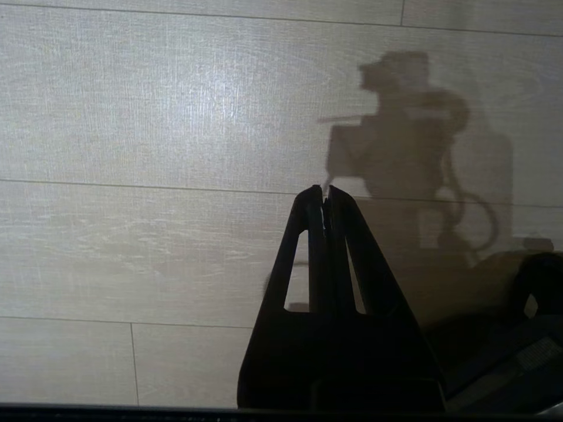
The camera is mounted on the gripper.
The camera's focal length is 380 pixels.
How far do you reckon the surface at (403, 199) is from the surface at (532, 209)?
About 16.7 centimeters.
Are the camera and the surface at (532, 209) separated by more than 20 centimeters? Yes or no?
Yes.
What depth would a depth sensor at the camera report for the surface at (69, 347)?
About 55.1 centimeters.
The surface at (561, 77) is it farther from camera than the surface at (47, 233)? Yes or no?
No.
